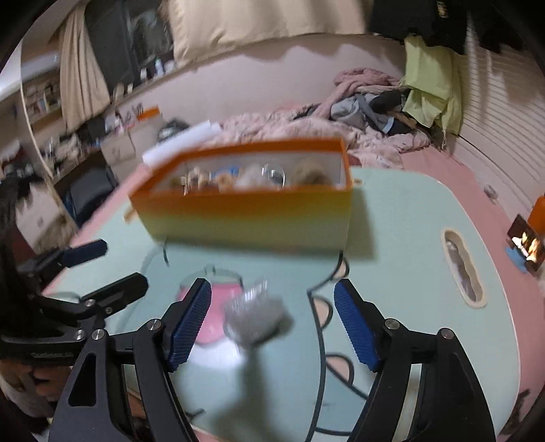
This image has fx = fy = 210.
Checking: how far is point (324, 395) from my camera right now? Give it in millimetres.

Around 100 millimetres.

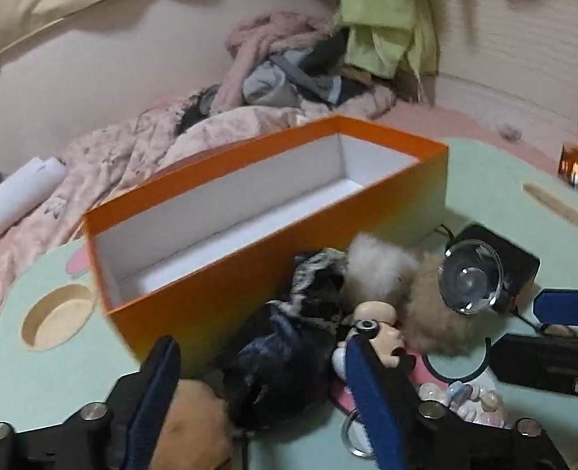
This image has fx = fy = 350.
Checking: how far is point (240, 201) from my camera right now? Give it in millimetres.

Around 287 millimetres.

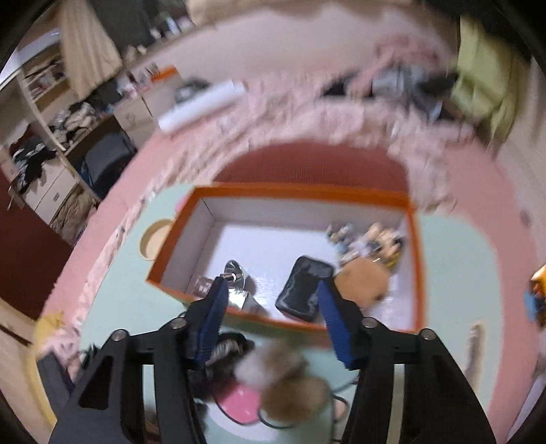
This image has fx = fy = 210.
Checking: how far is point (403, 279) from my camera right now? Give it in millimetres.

Around 166 millimetres.

